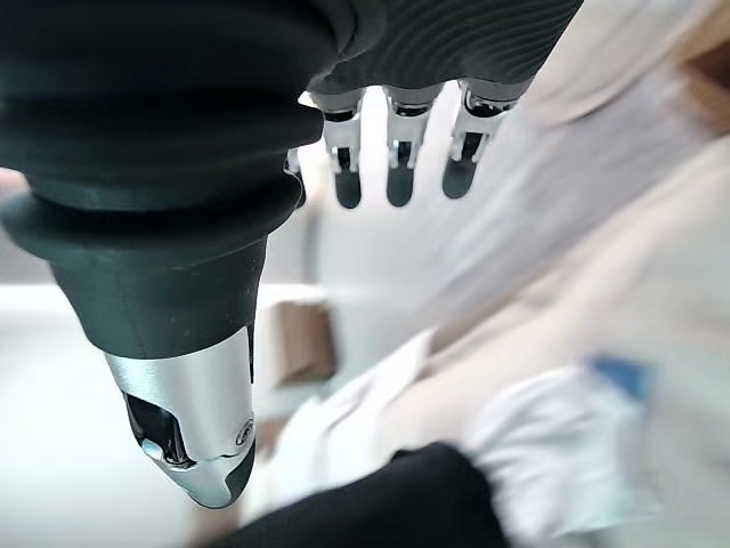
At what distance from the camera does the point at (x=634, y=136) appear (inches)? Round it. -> 26 inches
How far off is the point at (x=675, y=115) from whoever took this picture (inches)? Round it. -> 23 inches
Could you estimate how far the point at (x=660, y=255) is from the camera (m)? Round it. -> 0.35 meters
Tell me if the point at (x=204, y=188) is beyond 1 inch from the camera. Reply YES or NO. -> YES
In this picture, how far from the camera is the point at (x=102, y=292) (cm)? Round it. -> 5 centimeters
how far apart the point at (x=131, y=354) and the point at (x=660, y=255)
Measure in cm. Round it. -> 45 centimeters
